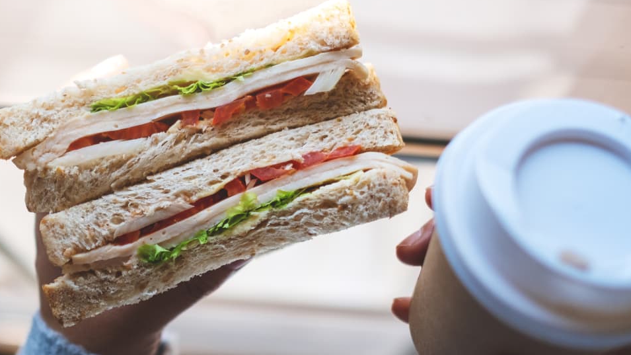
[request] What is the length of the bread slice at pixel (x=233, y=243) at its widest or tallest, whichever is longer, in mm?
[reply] 128 millimeters
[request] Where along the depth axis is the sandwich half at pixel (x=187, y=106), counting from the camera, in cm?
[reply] 21.4 centimeters
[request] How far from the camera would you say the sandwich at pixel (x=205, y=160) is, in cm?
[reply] 21.9 centimeters
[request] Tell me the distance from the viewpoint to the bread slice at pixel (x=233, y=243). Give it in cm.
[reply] 21.5 centimeters
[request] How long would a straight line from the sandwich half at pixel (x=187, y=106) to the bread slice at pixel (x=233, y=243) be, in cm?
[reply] 4.9 centimeters
